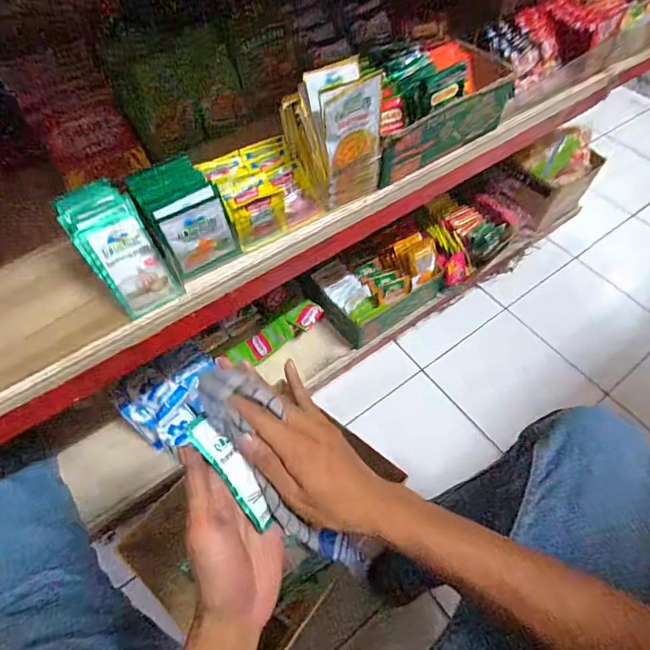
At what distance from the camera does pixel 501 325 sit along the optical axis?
1.094 meters

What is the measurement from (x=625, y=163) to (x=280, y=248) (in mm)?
1600

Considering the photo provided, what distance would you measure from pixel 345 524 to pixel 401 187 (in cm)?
47.6

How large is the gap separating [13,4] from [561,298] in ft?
4.555

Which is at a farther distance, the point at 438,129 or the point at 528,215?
the point at 528,215

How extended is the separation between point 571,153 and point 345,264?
0.632 m

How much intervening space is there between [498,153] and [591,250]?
41.81 inches

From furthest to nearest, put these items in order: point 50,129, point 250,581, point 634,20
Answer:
point 634,20 → point 50,129 → point 250,581

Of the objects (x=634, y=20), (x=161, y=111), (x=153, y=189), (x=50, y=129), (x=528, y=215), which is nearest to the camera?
(x=153, y=189)

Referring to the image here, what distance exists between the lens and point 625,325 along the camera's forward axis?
1.159m

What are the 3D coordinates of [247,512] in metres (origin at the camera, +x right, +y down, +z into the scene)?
(-0.063, 0.151, 0.345)

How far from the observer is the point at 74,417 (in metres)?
0.852

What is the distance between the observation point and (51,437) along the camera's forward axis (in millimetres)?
822

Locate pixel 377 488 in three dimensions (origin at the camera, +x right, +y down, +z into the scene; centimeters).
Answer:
(4.5, 13.9, 36.1)

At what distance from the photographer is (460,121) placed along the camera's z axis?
61.8 centimetres

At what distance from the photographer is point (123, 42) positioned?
1.913ft

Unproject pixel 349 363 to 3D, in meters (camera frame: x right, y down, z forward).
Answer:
(0.055, 0.088, 0.965)

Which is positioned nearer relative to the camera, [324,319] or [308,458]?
[308,458]

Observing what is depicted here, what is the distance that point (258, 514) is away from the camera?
1.148 ft

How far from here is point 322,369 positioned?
94.6 cm

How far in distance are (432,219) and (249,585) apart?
0.939 metres

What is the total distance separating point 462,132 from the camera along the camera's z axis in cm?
64.7

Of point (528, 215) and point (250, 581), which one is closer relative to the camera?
point (250, 581)
